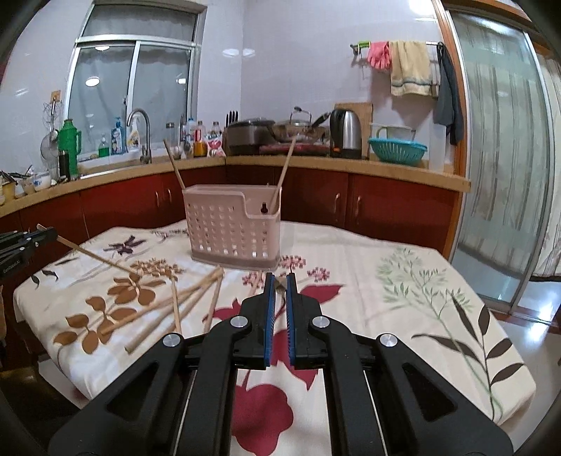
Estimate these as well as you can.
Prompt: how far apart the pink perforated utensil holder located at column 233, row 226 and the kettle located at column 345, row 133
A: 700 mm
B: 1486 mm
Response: A

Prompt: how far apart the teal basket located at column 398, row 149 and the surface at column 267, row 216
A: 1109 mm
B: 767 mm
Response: B

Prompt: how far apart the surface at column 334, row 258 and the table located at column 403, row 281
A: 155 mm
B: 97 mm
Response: A

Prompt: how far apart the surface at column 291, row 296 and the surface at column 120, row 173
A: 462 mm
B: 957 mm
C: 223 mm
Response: B

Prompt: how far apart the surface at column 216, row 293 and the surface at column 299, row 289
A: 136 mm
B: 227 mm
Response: A

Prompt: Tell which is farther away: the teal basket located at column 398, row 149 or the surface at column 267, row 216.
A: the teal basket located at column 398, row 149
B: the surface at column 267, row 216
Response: A

